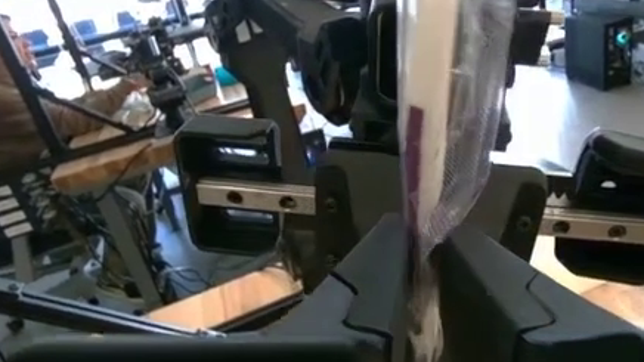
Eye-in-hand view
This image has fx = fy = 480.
The real-world width of the computer tower seen at (598, 43) is close to 0.46 m.
